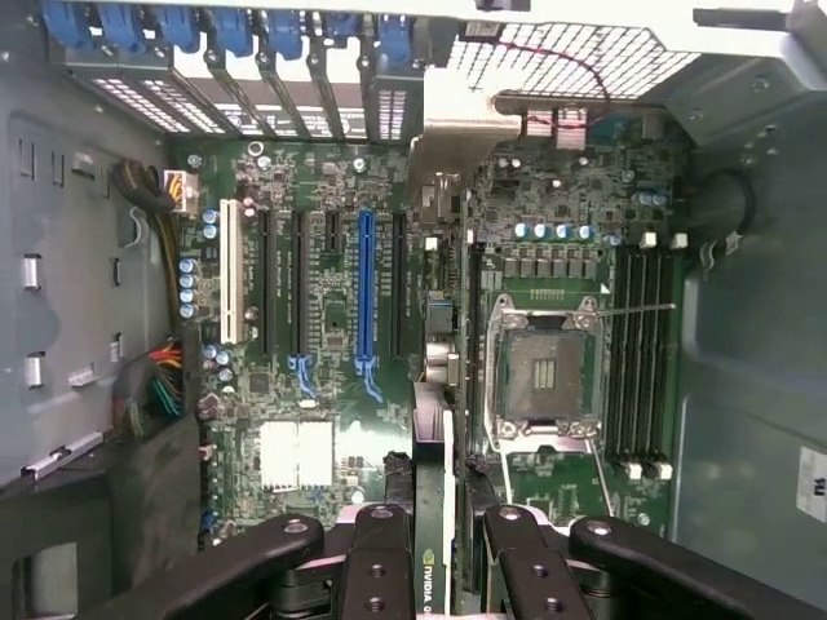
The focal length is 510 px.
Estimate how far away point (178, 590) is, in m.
0.078
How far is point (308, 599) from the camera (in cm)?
9.3
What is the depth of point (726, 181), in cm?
28.8
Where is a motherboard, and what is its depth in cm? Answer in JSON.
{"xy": [331, 296], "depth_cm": 31.9}
